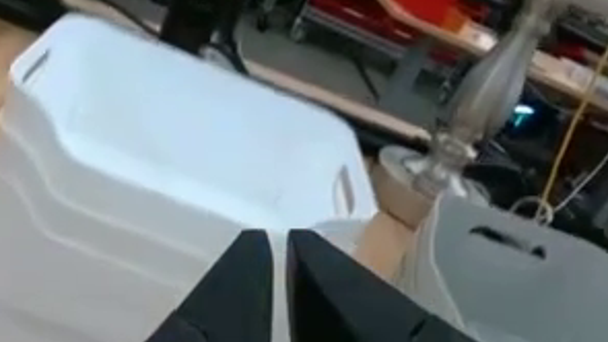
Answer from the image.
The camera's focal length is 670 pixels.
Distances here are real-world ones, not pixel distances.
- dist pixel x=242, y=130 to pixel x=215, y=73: 1.7 in
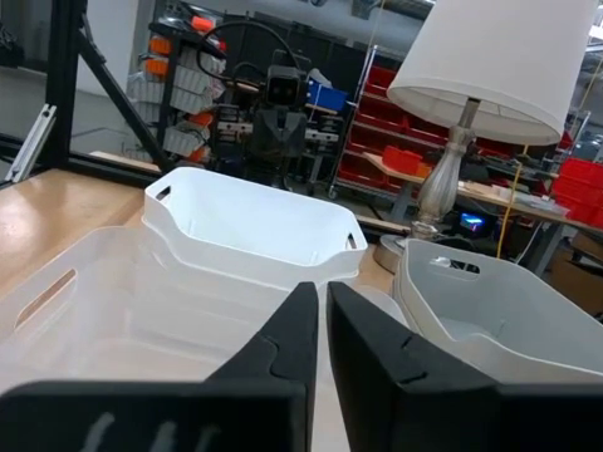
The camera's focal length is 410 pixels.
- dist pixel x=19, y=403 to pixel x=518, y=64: 24.5 in
